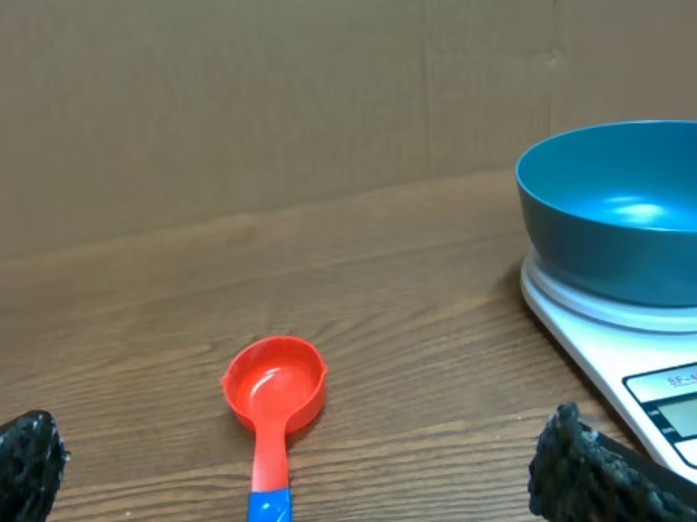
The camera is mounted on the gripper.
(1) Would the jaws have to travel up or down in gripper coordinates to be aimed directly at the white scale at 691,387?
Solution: To aim directly at the white scale at 691,387, the end effector must shift, in its own frame, down.
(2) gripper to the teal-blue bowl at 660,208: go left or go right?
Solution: I'd say right.
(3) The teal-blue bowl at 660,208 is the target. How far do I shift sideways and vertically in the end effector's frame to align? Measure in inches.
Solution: Move the gripper 10.2 in right and 2.1 in down.
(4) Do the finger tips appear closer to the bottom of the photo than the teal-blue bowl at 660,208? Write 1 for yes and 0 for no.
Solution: 1.
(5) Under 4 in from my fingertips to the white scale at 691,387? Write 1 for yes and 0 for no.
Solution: 0
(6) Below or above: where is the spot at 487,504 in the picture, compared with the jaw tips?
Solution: In the picture, the spot at 487,504 is below the jaw tips.
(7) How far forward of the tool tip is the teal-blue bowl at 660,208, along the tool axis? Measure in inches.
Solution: Around 10.8 in to go.
